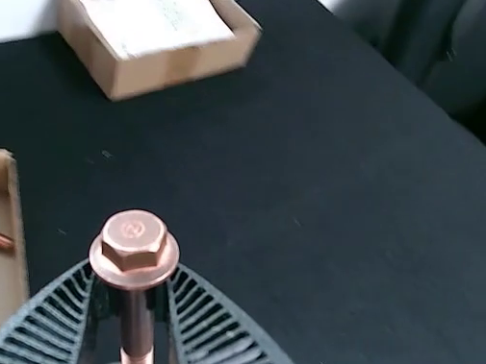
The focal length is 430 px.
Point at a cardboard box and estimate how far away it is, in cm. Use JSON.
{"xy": [120, 79], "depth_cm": 45.6}
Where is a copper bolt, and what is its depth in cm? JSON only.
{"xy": [134, 256], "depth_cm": 11.0}
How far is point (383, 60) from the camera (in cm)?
63.6
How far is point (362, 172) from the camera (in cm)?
48.5
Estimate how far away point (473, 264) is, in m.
0.438
